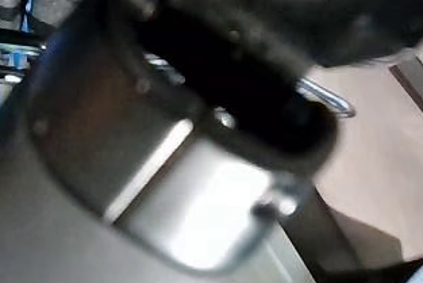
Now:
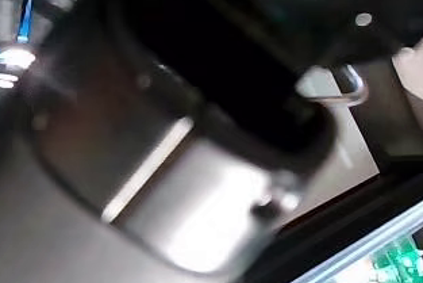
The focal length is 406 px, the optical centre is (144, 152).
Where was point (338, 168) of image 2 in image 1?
out of view
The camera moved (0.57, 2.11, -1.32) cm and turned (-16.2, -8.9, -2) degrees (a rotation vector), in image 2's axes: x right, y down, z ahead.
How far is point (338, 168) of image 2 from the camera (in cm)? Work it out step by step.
Same point in image 1: out of view, so can't triangulate
Depth by eye ~ 88.2 cm
